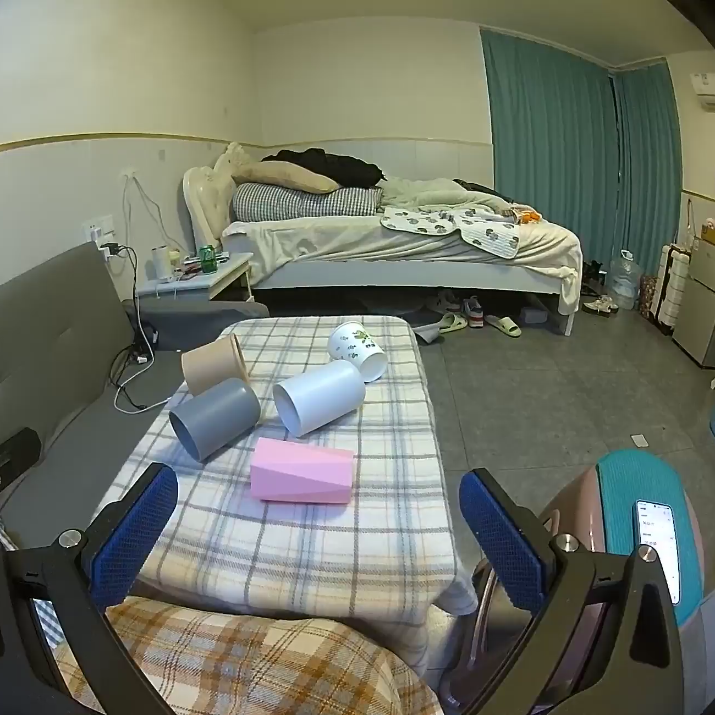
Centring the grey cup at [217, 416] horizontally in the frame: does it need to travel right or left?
right
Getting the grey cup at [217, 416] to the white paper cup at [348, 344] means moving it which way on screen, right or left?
right
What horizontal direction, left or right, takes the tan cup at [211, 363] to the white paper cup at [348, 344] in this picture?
right
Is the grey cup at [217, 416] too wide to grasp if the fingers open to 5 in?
no
